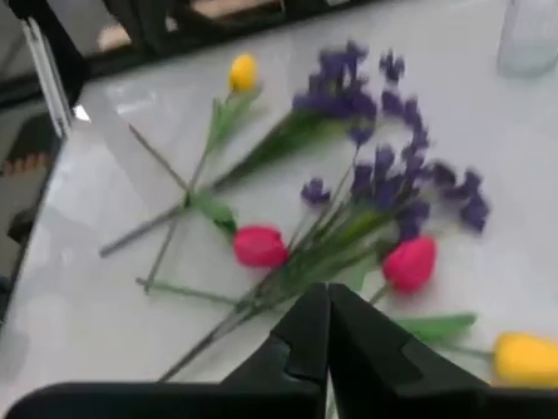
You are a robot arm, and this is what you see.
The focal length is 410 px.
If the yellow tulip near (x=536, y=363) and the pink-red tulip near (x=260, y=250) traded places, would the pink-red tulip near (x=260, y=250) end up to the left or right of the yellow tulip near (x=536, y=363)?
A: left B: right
B
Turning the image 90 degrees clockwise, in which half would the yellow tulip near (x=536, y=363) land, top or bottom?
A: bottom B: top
A
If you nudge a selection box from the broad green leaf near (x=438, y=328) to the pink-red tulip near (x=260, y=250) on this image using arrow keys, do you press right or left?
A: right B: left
B
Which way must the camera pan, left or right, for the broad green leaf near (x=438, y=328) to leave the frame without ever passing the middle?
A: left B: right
A
